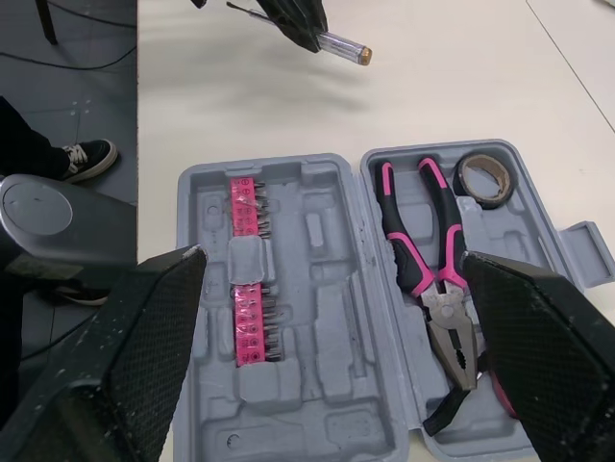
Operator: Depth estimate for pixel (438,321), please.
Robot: 22.7 centimeters
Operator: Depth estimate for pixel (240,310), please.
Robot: 22.5 centimeters
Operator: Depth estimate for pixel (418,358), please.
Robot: 21.9 centimeters
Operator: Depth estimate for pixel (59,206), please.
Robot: 36.4 centimeters
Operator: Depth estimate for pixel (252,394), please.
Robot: 20.4 centimeters
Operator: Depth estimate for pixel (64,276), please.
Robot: 37.0 centimeters
